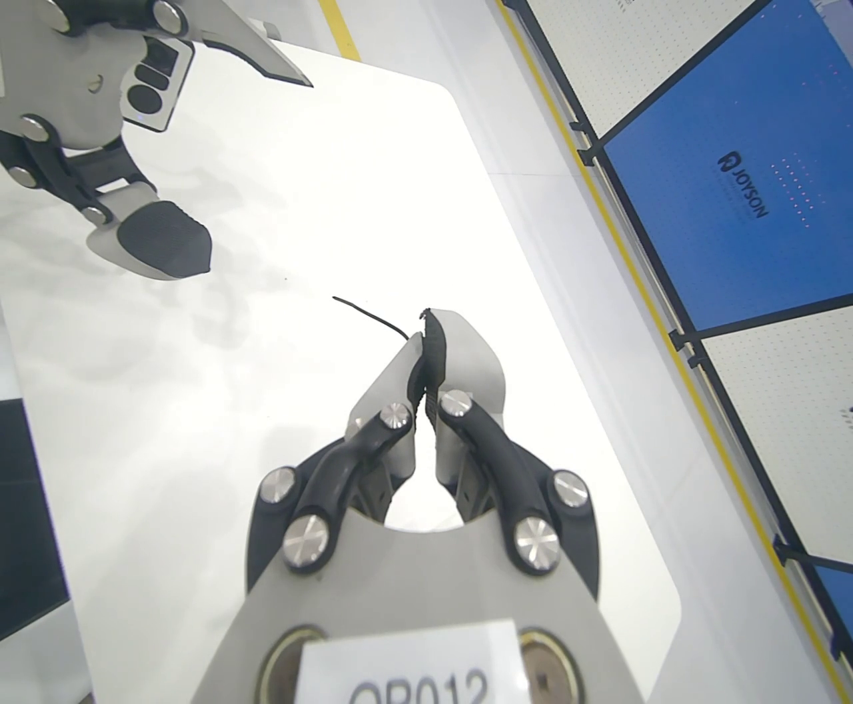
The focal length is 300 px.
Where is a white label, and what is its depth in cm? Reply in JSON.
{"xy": [413, 667], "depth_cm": 4.4}
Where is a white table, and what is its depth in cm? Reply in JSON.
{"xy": [533, 374], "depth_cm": 45.4}
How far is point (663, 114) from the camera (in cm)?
177.3
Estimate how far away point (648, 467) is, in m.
1.565
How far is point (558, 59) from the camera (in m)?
2.147
